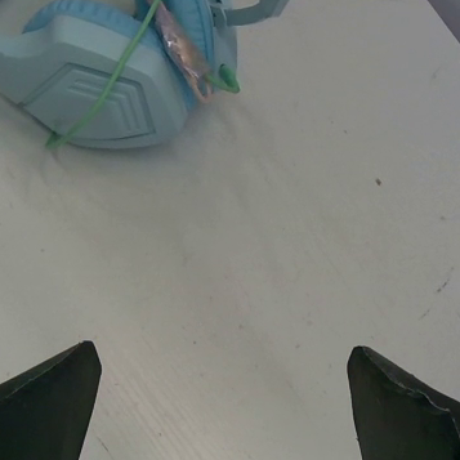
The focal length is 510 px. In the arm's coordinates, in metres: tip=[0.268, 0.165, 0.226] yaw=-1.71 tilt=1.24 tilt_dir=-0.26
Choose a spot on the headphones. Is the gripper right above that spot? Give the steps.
Headphones: at (105, 81)
Spot straight below the gripper: (128, 424)
Error right in the picture ~ -0.041 m
Error up in the picture ~ 0.201 m
Picture right, in the arm's axes = (cos(yaw), sin(yaw)) = (cos(-1.71), sin(-1.71)) = (-0.139, -0.990)
Picture up, in the arm's axes = (-sin(yaw), cos(yaw)) = (0.990, -0.139)
Move = error right * picture right + error up * picture up = -0.041 * (-0.139, -0.990) + 0.201 * (0.990, -0.139) = (0.205, 0.013) m
Target = tip + move = (0.268, 0.165) + (0.205, 0.013) = (0.473, 0.178) m
Distance to move = sqrt(0.205**2 + 0.013**2) = 0.205 m
Lined up (within 0.02 m)? 0.205 >= 0.02, so no
